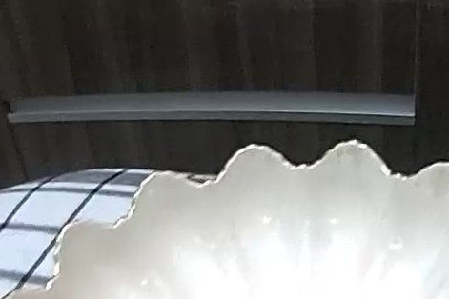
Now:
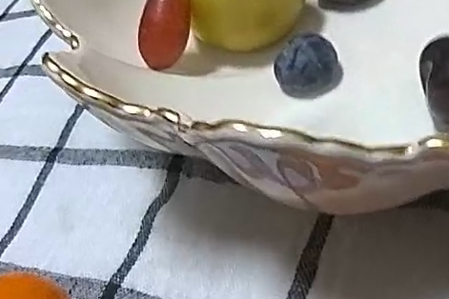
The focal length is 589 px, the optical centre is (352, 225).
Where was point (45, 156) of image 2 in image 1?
out of view
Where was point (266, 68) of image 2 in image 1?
out of view
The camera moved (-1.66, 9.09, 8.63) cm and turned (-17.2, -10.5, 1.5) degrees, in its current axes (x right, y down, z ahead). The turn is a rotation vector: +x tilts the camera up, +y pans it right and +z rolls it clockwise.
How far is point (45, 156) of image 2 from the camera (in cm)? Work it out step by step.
Same point in image 1: out of view, so can't triangulate
Depth by eye: about 21.1 cm
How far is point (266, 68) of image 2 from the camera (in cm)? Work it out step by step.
Same point in image 1: out of view, so can't triangulate
Depth by eye: about 20.5 cm
